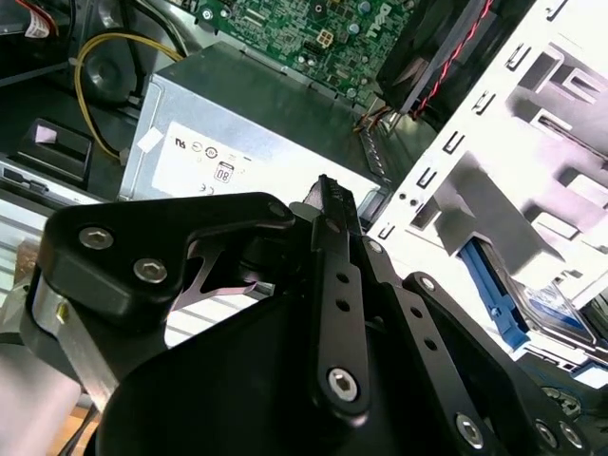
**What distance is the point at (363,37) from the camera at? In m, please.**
0.297

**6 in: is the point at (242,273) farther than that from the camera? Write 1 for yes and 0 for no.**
0

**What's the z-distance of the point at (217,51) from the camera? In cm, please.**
28.1

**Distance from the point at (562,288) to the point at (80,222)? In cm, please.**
52.4

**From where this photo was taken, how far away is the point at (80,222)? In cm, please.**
7.9

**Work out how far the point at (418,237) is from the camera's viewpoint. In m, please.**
0.418

